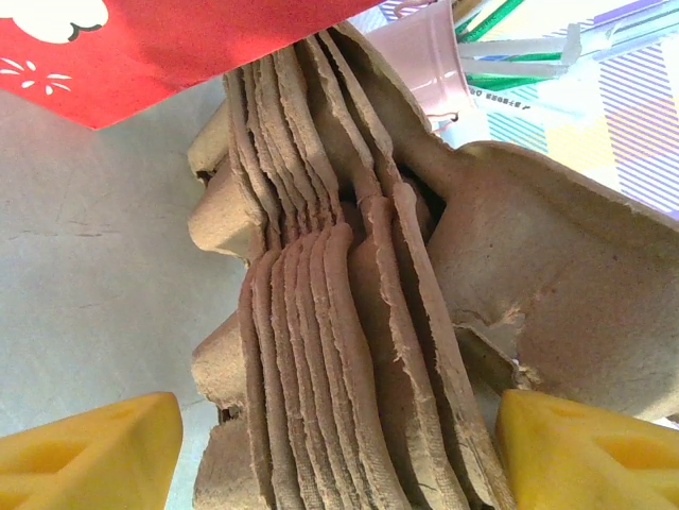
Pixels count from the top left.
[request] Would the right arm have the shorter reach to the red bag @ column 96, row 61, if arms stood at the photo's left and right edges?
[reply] No
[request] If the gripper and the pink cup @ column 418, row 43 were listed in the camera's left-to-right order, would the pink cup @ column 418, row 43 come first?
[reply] No
